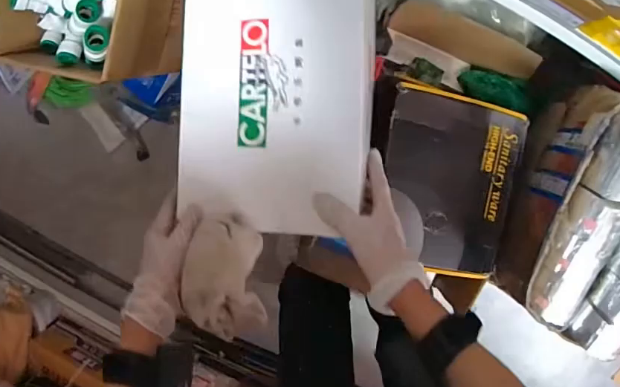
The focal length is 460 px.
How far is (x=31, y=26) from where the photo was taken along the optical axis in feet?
2.23

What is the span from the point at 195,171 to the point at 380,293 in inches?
9.45

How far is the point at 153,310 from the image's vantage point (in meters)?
0.42

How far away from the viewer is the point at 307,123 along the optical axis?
47.3cm

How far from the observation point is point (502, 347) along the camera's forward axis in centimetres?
124.5

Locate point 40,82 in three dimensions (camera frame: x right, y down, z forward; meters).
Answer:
(-0.672, -0.297, 0.993)

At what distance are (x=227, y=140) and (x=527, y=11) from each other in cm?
47.6

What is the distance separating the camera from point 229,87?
0.49 metres

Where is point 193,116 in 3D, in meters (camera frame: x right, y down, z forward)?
(-0.128, -0.087, 0.492)

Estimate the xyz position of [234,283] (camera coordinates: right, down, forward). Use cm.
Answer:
(-7.3, 8.8, 43.8)

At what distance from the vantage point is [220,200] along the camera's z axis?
1.626 feet

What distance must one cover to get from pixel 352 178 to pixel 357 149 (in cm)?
2.9

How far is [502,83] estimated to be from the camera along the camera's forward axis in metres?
0.74

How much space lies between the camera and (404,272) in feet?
1.46

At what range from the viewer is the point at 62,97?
103.4 centimetres
